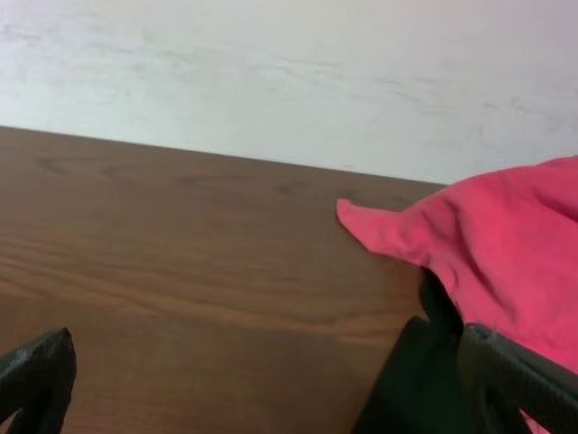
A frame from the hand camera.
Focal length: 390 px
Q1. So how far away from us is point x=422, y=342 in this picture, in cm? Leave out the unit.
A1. 32.2

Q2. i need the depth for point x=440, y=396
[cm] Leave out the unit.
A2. 27.9

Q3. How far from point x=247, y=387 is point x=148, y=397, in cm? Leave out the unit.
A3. 6.7

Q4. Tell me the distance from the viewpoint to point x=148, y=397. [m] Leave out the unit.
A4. 0.253

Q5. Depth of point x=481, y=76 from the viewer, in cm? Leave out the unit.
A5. 54.4

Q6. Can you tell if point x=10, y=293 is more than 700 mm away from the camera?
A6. no

